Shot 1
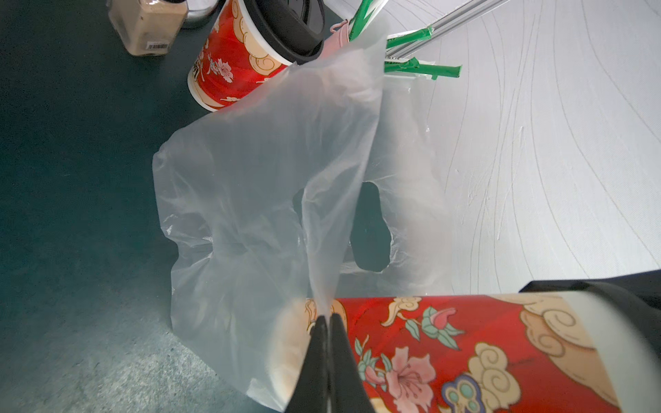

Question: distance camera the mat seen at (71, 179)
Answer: 207 mm

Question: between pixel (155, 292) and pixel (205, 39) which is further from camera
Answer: Pixel (205, 39)

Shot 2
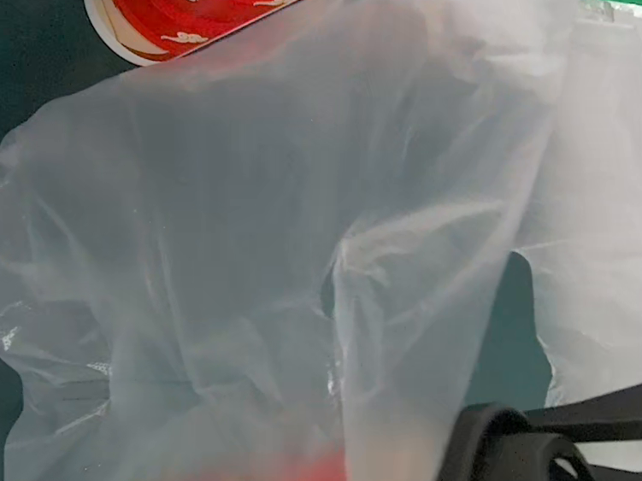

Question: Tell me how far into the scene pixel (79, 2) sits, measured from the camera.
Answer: 323 mm

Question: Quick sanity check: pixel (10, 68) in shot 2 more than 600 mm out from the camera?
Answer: Nope

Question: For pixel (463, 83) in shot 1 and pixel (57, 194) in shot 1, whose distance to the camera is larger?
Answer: Pixel (463, 83) in shot 1

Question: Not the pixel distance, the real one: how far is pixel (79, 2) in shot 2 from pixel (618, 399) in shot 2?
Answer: 312 mm

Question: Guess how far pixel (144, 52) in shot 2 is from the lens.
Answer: 329 mm

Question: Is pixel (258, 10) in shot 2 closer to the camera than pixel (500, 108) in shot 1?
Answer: Yep

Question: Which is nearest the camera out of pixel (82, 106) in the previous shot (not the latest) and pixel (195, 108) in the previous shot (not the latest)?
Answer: Pixel (82, 106) in the previous shot (not the latest)

